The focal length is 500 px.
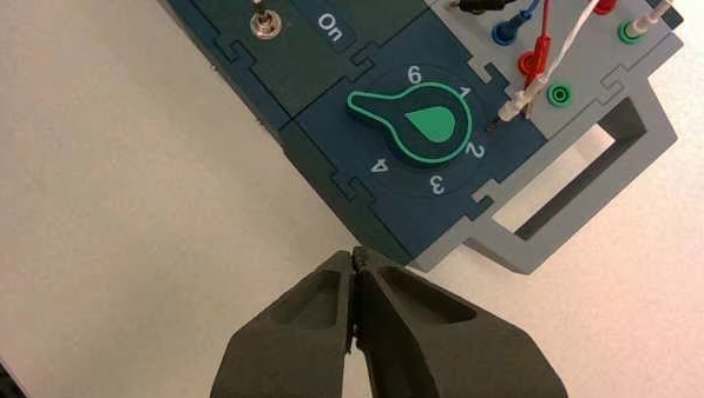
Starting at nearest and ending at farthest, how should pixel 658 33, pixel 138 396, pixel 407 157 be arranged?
1. pixel 407 157
2. pixel 658 33
3. pixel 138 396

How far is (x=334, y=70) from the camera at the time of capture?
0.880 feet

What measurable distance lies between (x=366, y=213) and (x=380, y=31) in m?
0.100

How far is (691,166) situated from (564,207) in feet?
0.561

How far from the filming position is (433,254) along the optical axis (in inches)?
10.44

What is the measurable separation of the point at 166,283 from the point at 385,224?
167 mm

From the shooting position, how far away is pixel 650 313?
0.363 m

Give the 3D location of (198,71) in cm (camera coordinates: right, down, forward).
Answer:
(-11.0, -9.2, 35.1)

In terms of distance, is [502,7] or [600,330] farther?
[600,330]

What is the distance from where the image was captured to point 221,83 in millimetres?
352

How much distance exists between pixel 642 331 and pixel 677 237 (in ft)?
0.237

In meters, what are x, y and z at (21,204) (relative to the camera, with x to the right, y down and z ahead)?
(-0.230, 0.004, 0.334)

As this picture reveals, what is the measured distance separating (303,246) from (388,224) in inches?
3.93

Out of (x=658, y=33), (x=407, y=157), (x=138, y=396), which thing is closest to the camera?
(x=407, y=157)

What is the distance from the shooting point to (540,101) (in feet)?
0.906

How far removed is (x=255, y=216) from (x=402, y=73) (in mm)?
145

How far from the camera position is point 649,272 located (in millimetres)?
366

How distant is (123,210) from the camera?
339 millimetres

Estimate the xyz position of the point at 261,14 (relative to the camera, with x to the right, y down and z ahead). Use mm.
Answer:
(-50, -101, 267)

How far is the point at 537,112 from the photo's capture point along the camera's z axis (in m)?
0.276

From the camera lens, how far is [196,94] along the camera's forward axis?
1.148 ft
